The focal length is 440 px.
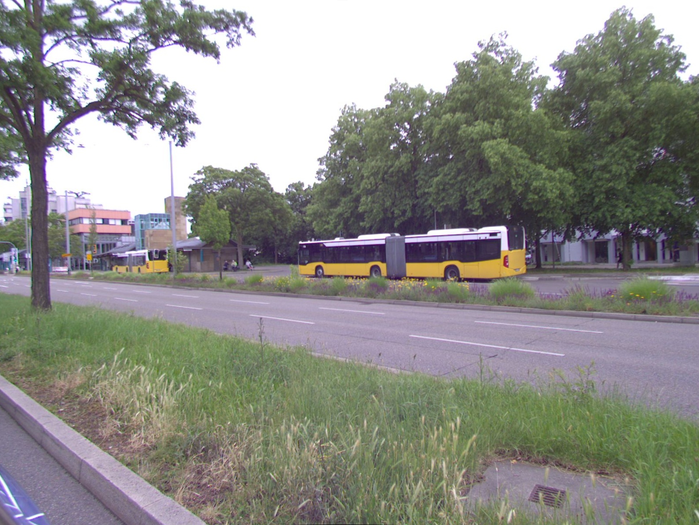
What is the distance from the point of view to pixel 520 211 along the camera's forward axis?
29.3m

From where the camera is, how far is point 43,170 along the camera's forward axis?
1145cm

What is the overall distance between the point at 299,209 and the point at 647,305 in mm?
68523

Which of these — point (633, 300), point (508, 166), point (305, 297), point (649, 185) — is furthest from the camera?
point (649, 185)

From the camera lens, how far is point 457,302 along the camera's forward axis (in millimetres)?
15676

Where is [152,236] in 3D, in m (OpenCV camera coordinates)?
(-30.71, -3.88, 67.70)

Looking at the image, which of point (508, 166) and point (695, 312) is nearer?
point (695, 312)

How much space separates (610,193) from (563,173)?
351 centimetres

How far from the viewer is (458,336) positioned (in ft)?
29.5

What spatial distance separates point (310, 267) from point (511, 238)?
53.2 feet

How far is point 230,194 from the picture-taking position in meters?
48.5

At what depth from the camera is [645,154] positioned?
26.3m

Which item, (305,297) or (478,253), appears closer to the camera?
(305,297)

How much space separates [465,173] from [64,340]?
24864mm

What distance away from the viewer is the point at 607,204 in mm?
25572

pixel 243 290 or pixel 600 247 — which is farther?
pixel 600 247

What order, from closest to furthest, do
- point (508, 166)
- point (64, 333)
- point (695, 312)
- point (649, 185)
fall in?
point (64, 333) < point (695, 312) < point (508, 166) < point (649, 185)

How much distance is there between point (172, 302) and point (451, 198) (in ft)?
57.4

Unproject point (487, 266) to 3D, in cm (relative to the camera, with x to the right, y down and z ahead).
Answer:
(757, 20, 2397)

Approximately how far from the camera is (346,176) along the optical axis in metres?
40.3

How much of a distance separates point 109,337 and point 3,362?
1.42 metres

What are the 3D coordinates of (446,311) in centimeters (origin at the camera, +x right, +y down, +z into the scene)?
(324, 158, 1457)

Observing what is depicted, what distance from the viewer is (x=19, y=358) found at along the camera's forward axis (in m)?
6.23
